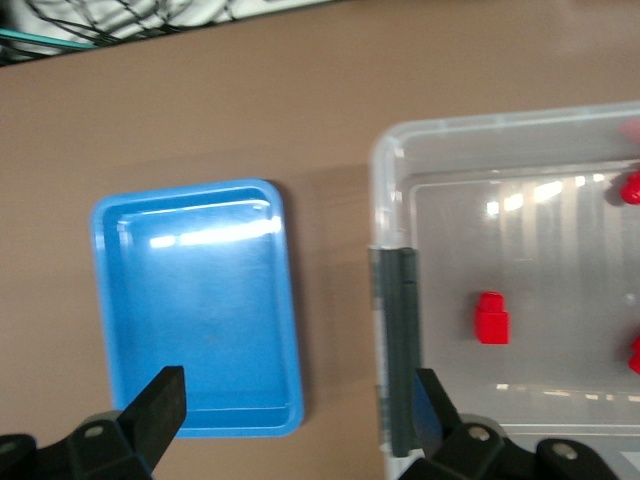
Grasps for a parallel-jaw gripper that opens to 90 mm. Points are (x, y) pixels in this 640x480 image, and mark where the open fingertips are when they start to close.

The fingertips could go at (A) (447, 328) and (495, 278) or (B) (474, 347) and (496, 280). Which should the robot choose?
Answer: B

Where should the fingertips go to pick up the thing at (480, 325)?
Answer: [[466, 341], [508, 287]]

